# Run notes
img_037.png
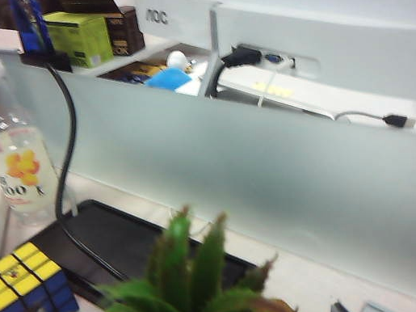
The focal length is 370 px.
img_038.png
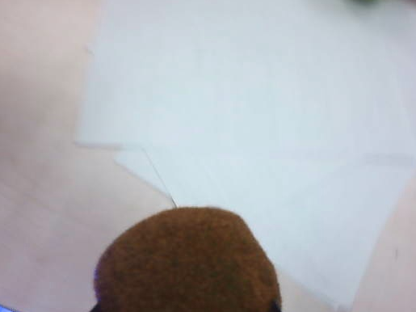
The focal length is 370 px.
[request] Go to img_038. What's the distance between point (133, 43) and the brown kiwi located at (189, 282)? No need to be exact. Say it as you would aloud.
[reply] twelve inches
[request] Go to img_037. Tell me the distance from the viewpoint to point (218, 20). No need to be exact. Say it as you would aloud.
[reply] twenty inches
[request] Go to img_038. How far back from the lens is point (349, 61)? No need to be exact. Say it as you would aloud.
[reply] fifteen inches
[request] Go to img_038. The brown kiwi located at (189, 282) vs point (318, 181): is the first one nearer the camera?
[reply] yes
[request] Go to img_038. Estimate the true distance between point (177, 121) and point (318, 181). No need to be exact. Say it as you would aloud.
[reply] five inches
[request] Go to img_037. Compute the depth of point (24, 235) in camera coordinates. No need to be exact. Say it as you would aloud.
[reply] eighteen inches
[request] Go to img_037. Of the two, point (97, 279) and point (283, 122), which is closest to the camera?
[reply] point (283, 122)
